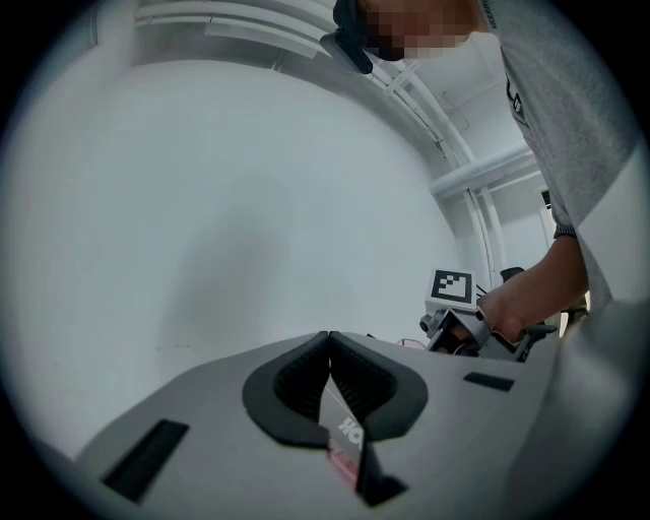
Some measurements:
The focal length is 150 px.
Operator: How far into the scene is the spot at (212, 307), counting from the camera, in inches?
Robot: 13.4 inches
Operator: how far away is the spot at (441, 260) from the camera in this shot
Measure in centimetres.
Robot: 111.1 centimetres
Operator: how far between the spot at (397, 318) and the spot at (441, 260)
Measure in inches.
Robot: 30.7 inches
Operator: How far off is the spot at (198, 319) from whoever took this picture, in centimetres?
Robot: 31.1 centimetres
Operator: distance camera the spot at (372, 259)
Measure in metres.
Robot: 0.690 metres
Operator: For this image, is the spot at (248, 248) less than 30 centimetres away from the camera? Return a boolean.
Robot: false
